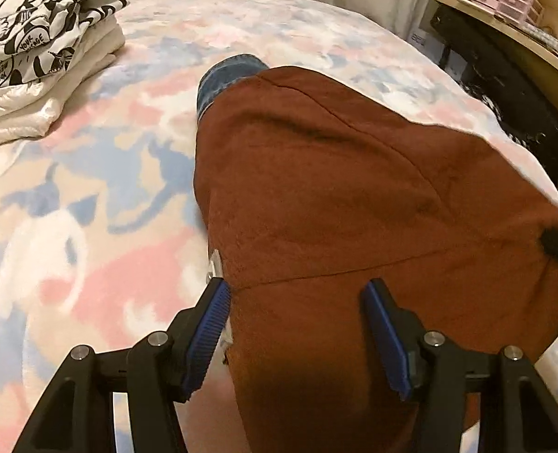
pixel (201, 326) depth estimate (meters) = 0.087
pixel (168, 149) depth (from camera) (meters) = 0.296
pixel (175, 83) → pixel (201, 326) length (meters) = 0.417
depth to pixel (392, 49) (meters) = 0.724
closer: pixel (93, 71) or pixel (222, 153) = pixel (222, 153)
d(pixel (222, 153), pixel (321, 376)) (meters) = 0.157
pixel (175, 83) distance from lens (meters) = 0.389
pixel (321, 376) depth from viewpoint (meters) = 0.103
